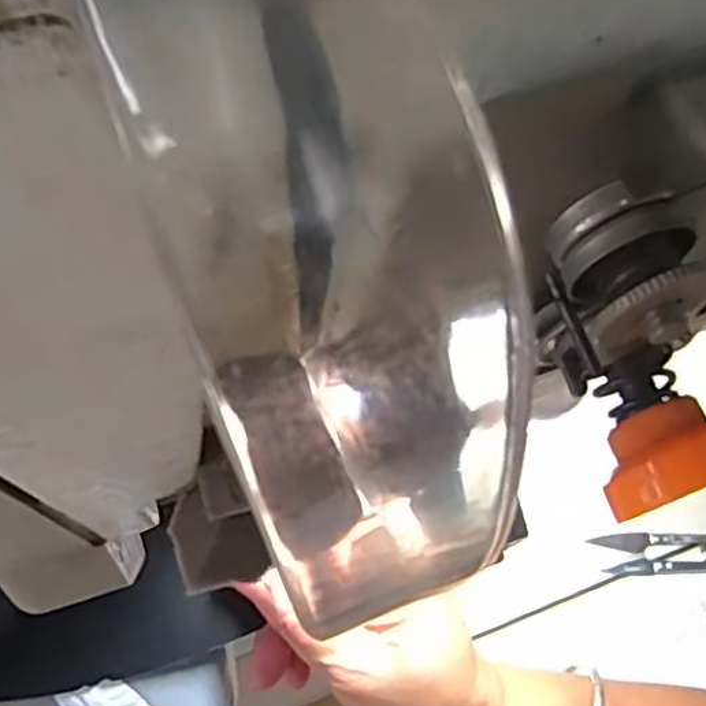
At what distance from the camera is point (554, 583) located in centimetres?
47.0

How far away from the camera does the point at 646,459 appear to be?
0.112 m

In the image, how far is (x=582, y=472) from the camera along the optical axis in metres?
0.483

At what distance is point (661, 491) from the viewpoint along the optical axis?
11.1cm

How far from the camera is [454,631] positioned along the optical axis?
29.9cm

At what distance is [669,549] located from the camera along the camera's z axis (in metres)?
0.460

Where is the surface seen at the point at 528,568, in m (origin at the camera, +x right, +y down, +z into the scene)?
(0.108, 0.133, 0.477)

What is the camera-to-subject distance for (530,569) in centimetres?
47.6

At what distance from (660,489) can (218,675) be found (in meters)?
0.241

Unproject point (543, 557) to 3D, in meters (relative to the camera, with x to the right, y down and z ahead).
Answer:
(0.118, 0.127, 0.477)

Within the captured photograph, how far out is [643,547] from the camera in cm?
46.4

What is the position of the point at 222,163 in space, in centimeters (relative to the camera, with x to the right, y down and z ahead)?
(-1.0, -1.4, 6.6)

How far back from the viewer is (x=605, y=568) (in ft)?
1.531
